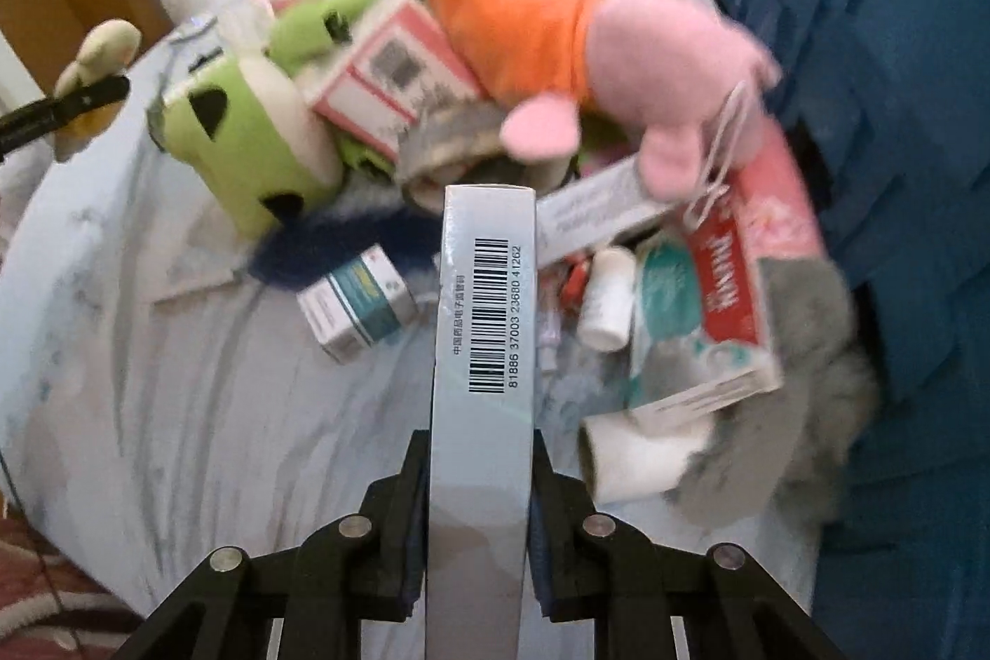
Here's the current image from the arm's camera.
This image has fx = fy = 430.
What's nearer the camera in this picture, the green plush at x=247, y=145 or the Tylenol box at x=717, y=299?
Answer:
Looks like the Tylenol box.
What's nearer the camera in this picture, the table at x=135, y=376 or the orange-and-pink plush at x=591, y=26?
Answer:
Looks like the orange-and-pink plush.
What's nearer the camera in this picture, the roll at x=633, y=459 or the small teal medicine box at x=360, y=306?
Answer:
Looks like the roll.
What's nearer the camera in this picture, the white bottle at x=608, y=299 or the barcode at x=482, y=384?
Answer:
Looks like the barcode.
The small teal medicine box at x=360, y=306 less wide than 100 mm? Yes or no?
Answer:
yes
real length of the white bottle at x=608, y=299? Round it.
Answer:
About 0.06 m, I think.
